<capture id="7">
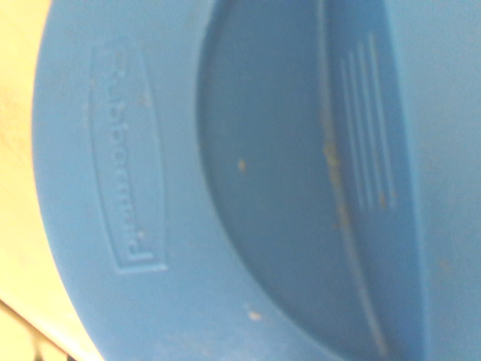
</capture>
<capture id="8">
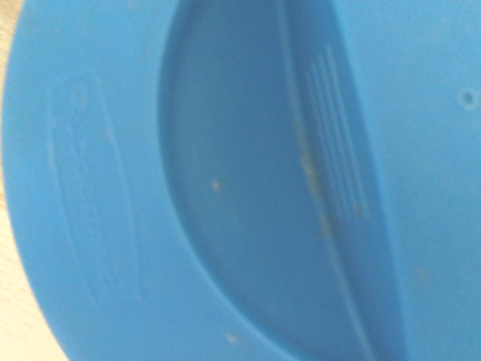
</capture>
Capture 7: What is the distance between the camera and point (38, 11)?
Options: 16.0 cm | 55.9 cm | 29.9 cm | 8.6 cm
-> 29.9 cm
